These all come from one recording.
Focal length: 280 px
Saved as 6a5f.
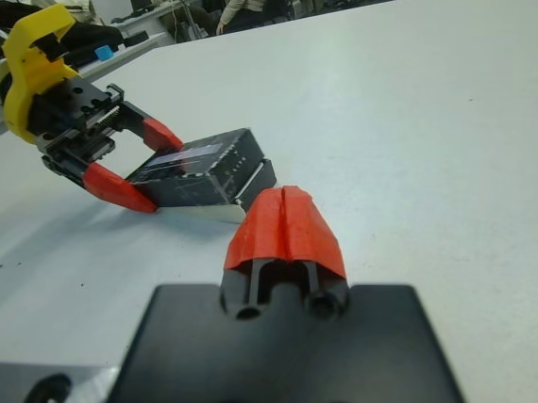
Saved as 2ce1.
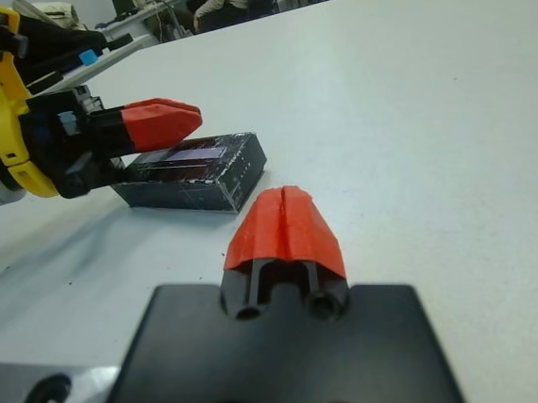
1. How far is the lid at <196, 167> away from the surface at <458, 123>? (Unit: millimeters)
175 millimeters
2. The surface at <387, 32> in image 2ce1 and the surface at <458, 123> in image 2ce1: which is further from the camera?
the surface at <387, 32> in image 2ce1
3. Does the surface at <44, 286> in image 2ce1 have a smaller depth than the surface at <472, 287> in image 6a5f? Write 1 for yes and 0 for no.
0
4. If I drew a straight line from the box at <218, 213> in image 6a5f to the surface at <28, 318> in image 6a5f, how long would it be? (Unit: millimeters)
140 millimeters
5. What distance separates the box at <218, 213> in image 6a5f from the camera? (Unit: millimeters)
195 millimeters
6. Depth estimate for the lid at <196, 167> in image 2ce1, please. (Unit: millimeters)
193 millimeters
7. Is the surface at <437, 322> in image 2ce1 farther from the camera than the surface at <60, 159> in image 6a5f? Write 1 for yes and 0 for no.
0
